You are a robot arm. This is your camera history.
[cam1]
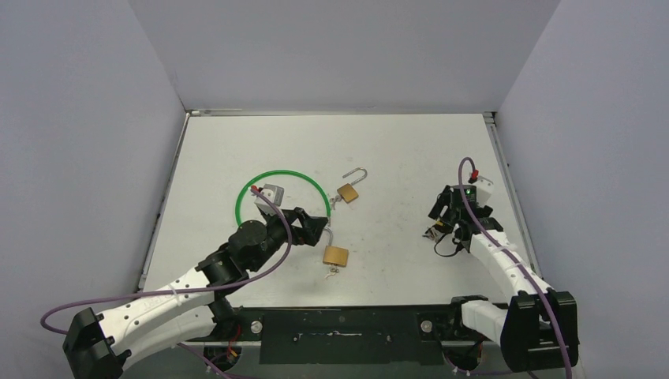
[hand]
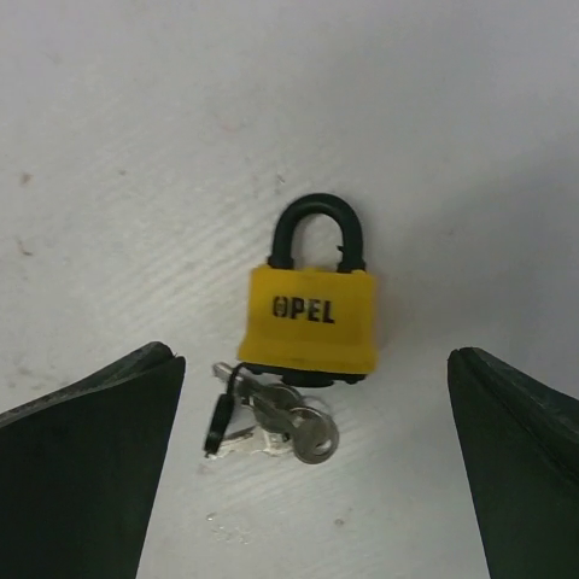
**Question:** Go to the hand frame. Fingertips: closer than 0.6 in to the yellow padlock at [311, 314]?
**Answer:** no

